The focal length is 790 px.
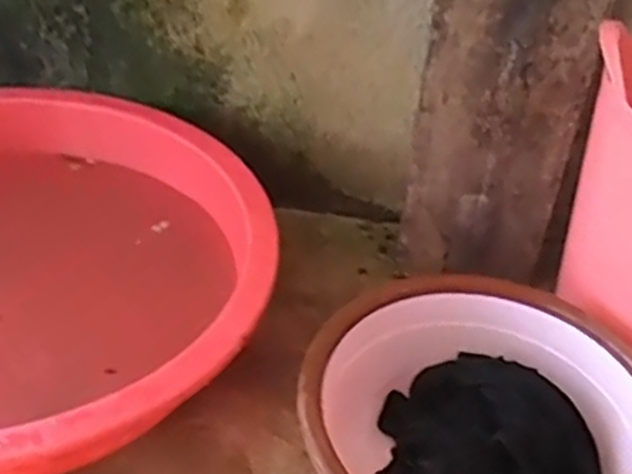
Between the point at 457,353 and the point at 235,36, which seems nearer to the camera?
the point at 457,353

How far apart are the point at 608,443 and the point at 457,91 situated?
502mm

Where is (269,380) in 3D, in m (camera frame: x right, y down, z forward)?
(-0.060, 0.191, 1.035)

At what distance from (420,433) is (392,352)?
14.4 centimetres

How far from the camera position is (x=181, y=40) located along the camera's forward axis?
3.903 ft

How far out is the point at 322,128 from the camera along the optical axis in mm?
1268

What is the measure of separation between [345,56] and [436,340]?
454 millimetres

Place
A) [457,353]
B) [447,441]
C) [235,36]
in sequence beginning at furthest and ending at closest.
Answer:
[235,36] → [457,353] → [447,441]

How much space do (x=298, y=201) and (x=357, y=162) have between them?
11.7 cm

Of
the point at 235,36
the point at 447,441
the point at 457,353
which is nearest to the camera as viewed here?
the point at 447,441

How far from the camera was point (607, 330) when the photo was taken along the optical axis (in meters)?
0.978

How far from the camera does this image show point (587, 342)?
94.3 cm

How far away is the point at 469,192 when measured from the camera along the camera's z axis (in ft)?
3.786

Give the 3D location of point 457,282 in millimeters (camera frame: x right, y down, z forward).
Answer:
(181, 59, 998)

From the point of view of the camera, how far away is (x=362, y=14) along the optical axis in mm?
1166

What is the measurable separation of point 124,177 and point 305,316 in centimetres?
34.1

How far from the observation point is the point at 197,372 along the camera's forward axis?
2.777 feet

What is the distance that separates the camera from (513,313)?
98.3 cm

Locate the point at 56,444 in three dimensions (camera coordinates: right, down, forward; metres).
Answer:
(-0.245, 0.198, 0.747)

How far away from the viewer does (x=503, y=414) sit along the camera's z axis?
2.909ft

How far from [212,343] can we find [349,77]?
0.524 metres

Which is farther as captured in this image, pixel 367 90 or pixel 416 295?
pixel 367 90
